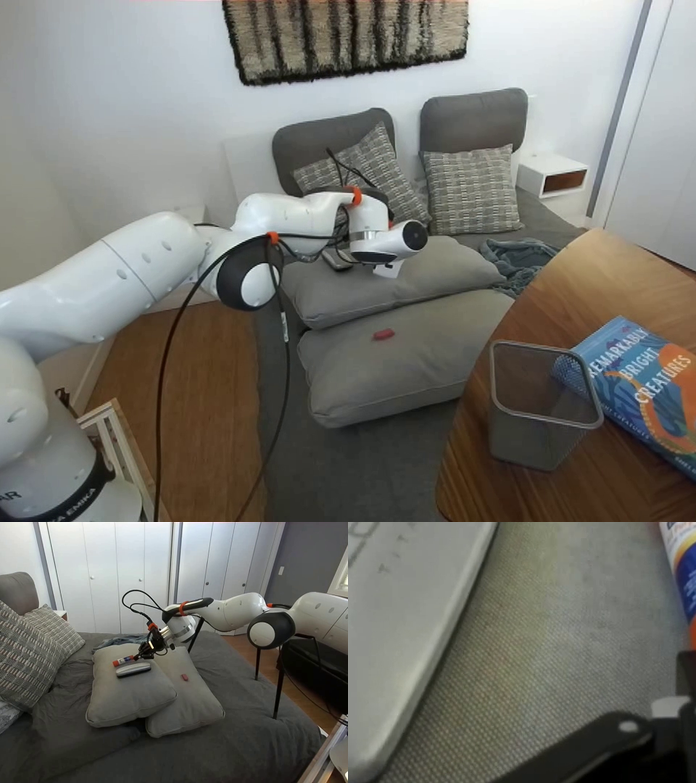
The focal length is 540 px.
Is it point 444,599 or point 357,778 that's closer to the camera? Answer: point 357,778
quick q: point 470,661 farther from cam than point 378,561? (yes/no) Answer: Yes.
Under 8 centimetres from the camera, point 360,557? (yes/no) Answer: No.
8.6 centimetres: is point 551,531 farther than that from the camera? (yes/no) Answer: Yes.
